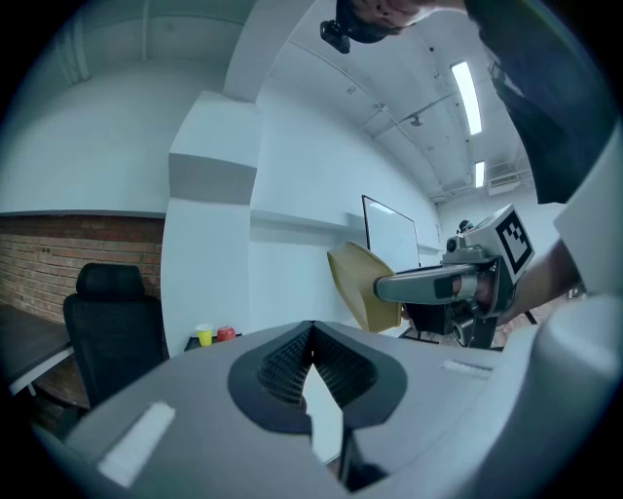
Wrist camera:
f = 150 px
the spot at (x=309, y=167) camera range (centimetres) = 104
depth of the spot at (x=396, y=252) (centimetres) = 127
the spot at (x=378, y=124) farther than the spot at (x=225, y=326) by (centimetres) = 84
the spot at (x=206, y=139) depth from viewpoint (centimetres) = 50
